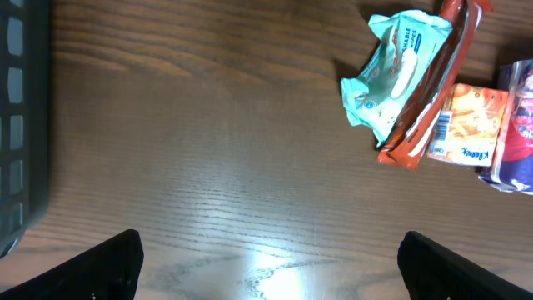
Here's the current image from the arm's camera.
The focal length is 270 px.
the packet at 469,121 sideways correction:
Right by 7.4 in
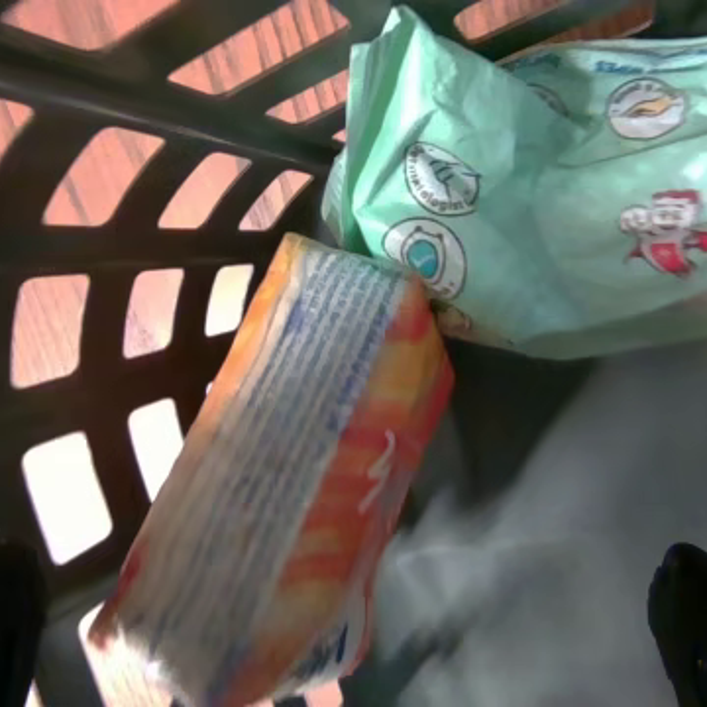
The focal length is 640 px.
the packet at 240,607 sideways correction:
Left by 0.5 in
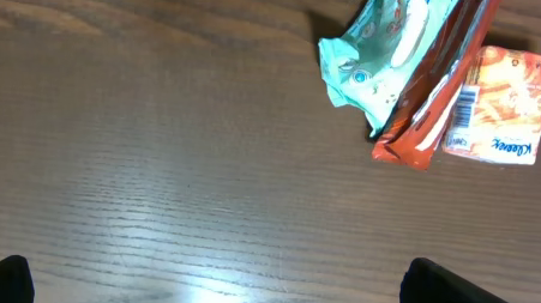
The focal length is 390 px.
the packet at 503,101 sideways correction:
Right by 7.4 in
